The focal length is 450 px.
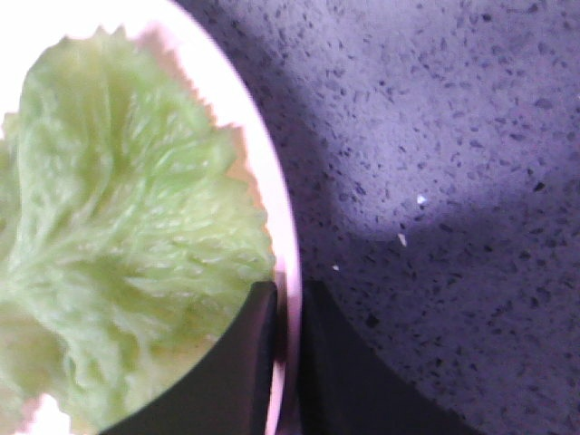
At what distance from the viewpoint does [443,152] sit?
11.8cm

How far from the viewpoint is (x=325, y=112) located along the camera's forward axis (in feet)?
0.413

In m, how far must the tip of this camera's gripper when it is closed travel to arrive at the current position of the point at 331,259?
0.022

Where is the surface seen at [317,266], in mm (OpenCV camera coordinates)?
(9, 19, 134)

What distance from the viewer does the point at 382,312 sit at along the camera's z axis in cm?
12.8

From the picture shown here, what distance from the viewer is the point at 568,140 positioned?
0.114m

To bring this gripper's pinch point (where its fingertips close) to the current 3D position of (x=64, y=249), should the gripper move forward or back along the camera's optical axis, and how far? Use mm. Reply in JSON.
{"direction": "forward", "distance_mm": 22}

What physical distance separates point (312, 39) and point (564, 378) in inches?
4.34

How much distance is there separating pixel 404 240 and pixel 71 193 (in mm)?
97

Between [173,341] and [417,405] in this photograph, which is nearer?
[417,405]

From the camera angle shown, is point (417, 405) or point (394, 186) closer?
point (417, 405)

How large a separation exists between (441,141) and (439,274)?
0.036 metres

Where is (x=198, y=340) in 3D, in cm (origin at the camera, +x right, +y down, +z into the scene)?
(-2.5, 3.8, 12.6)

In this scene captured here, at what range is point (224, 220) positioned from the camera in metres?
0.118

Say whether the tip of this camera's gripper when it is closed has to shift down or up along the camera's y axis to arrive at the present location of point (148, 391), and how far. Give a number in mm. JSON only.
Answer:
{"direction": "down", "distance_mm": 20}

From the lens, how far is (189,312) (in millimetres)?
129

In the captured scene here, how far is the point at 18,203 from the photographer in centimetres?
14.4

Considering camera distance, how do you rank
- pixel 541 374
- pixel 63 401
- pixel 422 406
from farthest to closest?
1. pixel 63 401
2. pixel 541 374
3. pixel 422 406

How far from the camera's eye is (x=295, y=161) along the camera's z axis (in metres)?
0.132

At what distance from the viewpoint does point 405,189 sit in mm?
123

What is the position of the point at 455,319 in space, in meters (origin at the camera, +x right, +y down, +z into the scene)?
(0.045, 0.031, 0.122)

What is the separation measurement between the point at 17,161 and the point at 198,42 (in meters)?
0.069

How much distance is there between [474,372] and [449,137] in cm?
6.2

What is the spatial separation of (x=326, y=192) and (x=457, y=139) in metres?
0.037

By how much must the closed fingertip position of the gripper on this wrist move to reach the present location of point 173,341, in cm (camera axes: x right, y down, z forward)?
(-3.1, 0.7, 0.0)

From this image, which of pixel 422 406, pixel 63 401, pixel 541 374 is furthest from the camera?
pixel 63 401
